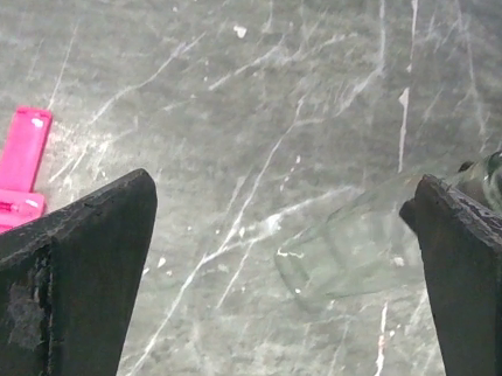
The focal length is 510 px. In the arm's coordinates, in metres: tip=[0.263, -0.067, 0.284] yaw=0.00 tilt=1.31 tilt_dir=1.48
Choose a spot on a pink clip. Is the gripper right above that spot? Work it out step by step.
Pink clip: pixel (1, 206)
Going straight down, the gripper lands at: (176, 277)
Offset right in the image ≈ -0.130 m
Offset up in the image ≈ 0.040 m
Image right, in the arm's axes = (cos(yaw), sin(yaw)) = (cos(0.00), sin(0.00)) = (1.000, 0.000)
Image up, in the arm's axes = (-sin(yaw), cos(yaw)) = (0.000, 1.000)
Move = offset right × image right + offset up × image up = -0.130 × (1.000, 0.000) + 0.040 × (0.000, 1.000) = (-0.130, 0.040) m
Goal = tip + move = (0.263, -0.067) + (-0.130, 0.040) = (0.133, -0.027) m
Distance to move = √((-0.130)² + 0.040²) = 0.136 m
Lined up (within 0.02 m)? 0.136 ≥ 0.02, so no
